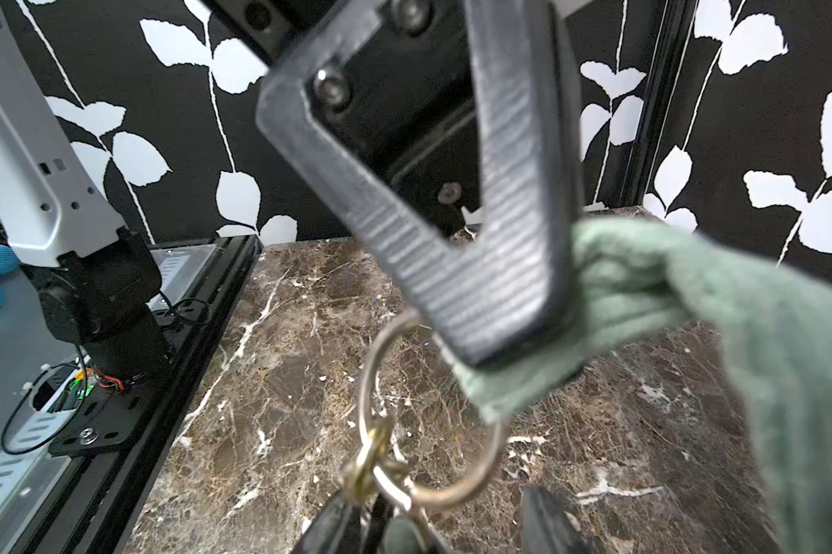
tool-frame up/down offset to the gold clasp at pixel x=368, y=460 - up by 2 cm
the gold clasp at pixel x=368, y=460 left/right of gripper - left
